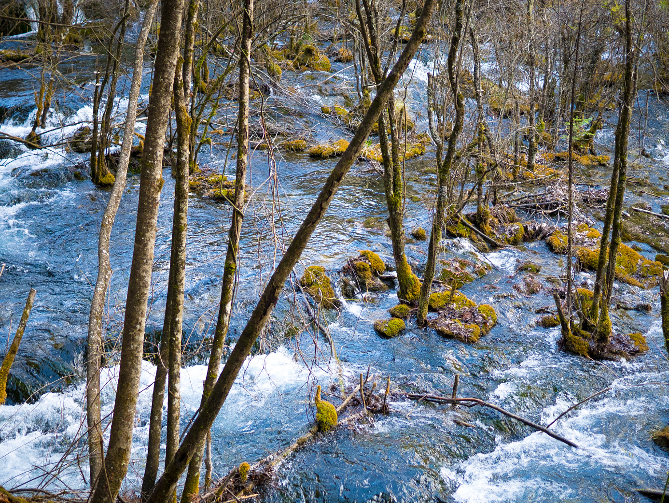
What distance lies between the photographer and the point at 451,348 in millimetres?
9031

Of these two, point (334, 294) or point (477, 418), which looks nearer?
point (477, 418)

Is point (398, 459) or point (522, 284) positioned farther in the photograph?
point (522, 284)

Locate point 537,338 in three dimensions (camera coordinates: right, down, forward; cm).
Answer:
(338, 145, 942)

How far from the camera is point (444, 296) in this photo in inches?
400

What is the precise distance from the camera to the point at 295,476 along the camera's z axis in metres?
6.27

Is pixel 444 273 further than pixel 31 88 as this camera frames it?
No

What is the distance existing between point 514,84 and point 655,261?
17.7ft

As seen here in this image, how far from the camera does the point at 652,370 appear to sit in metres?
8.46

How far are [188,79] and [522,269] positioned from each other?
28.6ft

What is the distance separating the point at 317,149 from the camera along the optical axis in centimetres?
1636

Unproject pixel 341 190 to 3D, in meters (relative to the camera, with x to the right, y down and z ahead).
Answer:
(0.19, -1.51, 14.78)

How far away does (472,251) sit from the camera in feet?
40.1

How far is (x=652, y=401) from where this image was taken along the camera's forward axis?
7.87 m

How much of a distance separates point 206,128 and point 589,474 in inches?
228

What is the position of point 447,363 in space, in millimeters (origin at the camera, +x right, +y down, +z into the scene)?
(1719, 1693, 8636)

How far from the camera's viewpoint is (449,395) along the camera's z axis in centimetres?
792

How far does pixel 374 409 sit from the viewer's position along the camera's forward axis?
7.46 metres

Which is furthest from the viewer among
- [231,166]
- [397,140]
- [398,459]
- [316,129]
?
[316,129]

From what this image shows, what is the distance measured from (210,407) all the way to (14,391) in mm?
5039

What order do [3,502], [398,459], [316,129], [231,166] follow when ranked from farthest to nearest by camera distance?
1. [316,129]
2. [231,166]
3. [398,459]
4. [3,502]

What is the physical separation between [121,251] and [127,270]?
2.69 feet

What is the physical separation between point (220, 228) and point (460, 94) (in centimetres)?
561
